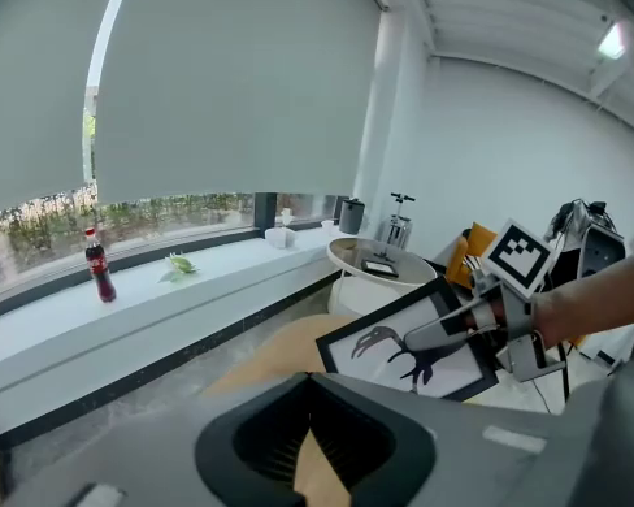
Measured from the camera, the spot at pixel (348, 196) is 1.76 m away.
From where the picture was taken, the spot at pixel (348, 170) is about 1.59 m away.
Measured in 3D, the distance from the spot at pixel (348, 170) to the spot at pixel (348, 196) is 0.25 m.
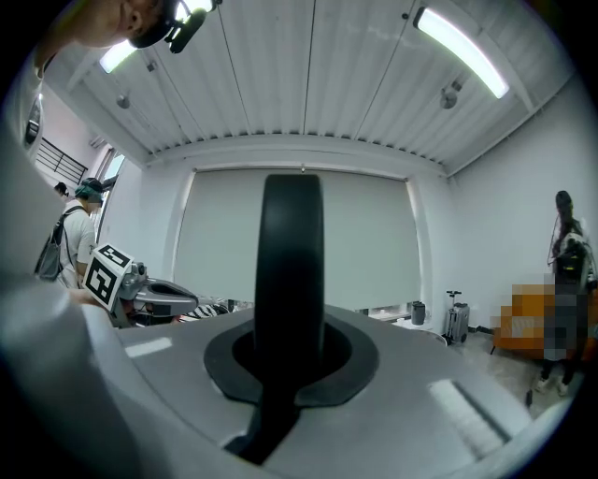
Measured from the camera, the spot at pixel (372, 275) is 1.62 m away.
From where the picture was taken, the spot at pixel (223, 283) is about 1.55 m away.
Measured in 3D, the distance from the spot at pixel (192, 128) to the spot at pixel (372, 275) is 3.18 m.
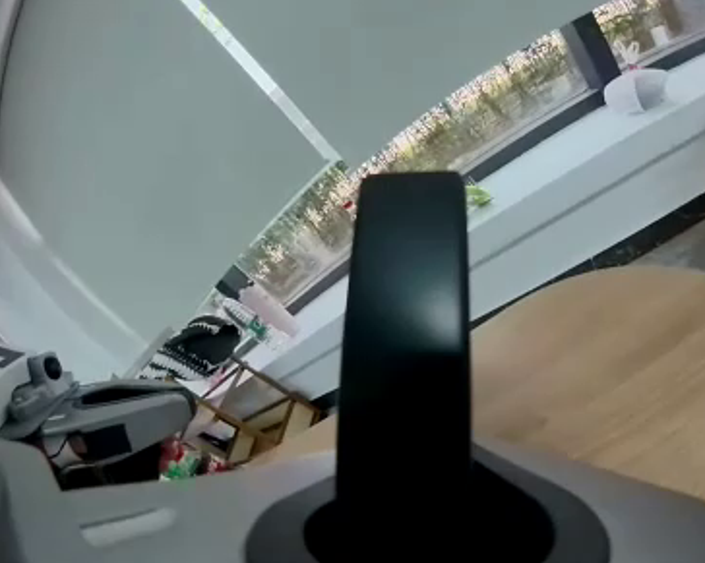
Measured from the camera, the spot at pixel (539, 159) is 0.69 m away.
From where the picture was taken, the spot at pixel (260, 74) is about 0.81 m away.
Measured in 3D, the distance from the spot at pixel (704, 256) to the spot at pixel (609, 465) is 0.86 m.
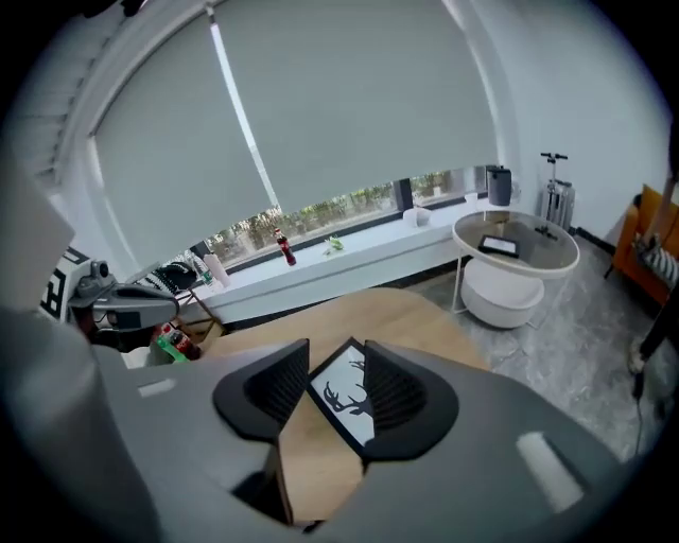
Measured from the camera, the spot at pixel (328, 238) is 1.16 m away.
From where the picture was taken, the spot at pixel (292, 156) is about 0.81 m away.
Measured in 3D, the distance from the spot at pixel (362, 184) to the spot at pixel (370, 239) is 0.35 m.
